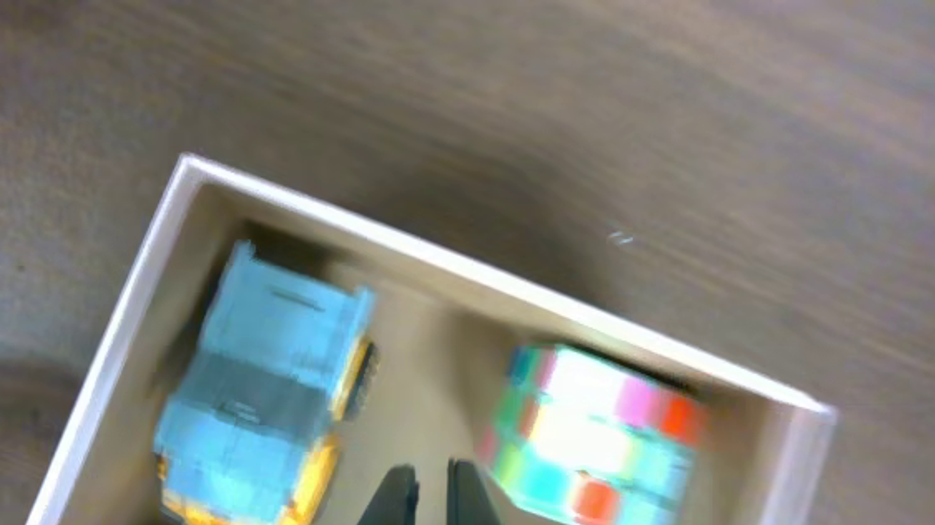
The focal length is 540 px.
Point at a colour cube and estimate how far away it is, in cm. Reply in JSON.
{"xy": [588, 447], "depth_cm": 18.7}
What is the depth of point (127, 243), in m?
0.234
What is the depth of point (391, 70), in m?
0.251
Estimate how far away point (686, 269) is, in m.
0.256
